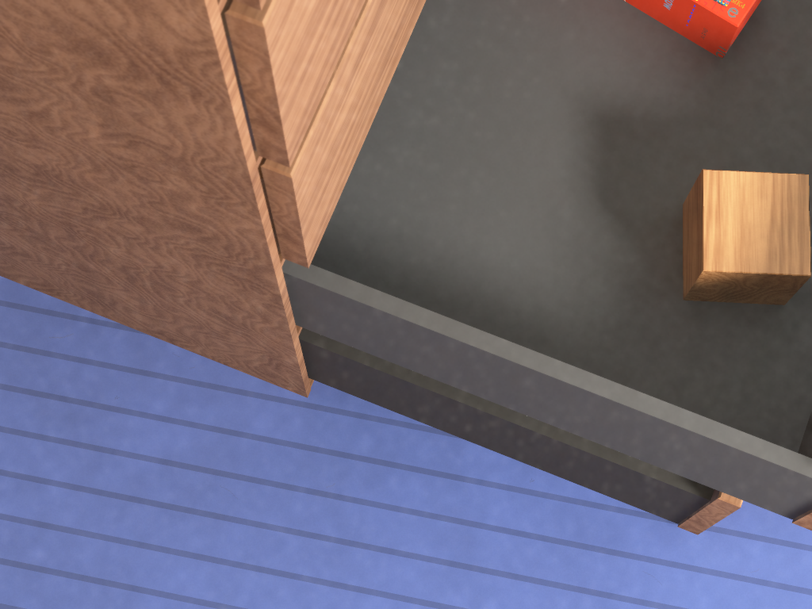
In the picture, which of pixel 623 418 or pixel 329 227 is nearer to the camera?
pixel 623 418

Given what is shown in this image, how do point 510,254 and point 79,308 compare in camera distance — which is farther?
point 79,308

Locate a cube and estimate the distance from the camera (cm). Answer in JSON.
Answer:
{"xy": [746, 237], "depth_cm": 70.5}

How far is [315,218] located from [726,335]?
0.246m

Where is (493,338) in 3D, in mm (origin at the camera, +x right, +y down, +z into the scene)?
(38, 15, 654)

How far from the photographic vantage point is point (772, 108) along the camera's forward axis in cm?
77.8

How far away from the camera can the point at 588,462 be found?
2.563 feet

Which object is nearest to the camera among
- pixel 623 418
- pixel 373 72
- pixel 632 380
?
pixel 373 72

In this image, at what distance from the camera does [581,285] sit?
751 mm

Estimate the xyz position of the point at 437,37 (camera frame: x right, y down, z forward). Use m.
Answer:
(0.016, -0.140, 0.787)

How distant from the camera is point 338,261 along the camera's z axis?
2.473 feet

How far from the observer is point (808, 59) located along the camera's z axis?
0.786 meters

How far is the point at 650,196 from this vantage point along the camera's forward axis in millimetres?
764

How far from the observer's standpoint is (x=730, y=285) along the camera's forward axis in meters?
0.720

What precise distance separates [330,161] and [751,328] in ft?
0.872

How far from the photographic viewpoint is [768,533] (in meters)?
0.844

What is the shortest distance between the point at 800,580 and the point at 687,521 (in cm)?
8.1

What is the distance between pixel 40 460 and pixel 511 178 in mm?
314
